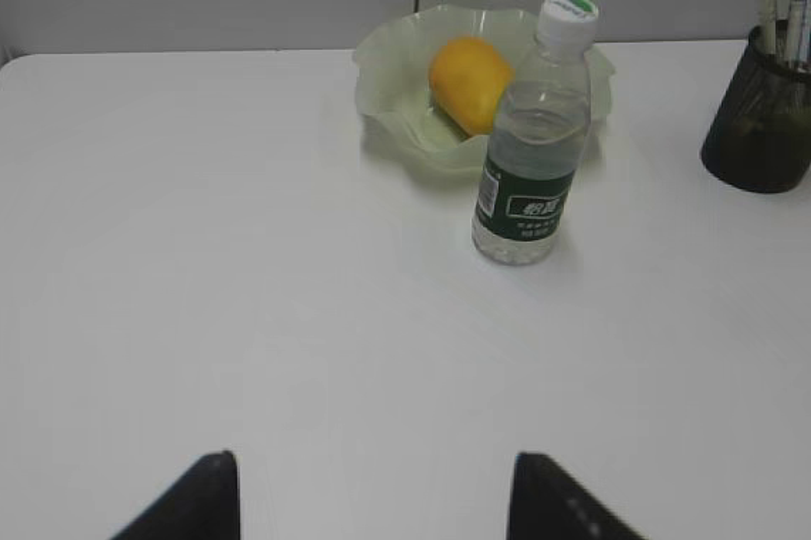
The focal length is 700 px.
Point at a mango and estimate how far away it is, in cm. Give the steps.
Location: (469, 84)
Opposite edges: (443, 111), (501, 54)
Span in the image = sqrt((501 - 443)^2 + (111 - 54)^2) = 81 px
Physical span ≈ 6.6 cm
Depth = focal length * physical span / span in the image = 700 * 6.6 / 81 = 57.0 cm
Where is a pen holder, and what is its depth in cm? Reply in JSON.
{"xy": [757, 127], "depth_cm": 51.5}
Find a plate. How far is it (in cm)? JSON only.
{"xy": [392, 78], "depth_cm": 59.7}
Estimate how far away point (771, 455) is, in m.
0.387
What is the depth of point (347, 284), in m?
0.471
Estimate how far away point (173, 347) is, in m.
0.433
